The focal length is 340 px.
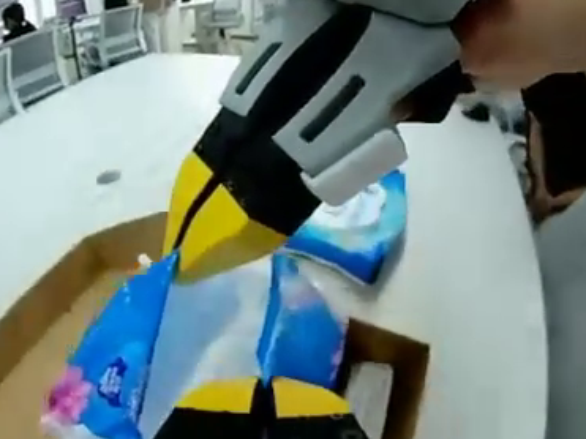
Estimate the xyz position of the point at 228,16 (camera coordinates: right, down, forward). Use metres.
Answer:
(-0.880, -2.942, 4.116)

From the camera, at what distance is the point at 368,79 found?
0.09 meters

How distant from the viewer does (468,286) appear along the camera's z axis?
323mm

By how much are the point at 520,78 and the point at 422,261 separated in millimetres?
269

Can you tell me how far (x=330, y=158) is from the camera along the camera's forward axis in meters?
0.09

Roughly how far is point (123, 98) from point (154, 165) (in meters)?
0.37

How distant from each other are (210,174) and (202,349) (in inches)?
2.57

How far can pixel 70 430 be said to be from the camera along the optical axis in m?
0.08

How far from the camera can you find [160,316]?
11.2 centimetres

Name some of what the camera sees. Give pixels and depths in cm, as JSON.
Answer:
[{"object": "tissue pack", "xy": [112, 352], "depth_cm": 10.4}]

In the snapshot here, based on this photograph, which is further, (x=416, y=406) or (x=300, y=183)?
(x=416, y=406)

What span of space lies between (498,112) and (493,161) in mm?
1298

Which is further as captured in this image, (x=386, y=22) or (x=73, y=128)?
(x=73, y=128)

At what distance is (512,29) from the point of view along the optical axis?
8.5 centimetres

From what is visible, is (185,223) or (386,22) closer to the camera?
(386,22)

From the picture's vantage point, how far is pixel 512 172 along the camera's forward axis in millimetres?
527

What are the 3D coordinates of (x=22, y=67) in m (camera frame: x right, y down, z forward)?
(-1.866, -1.087, 1.578)

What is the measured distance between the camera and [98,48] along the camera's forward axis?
2445 mm
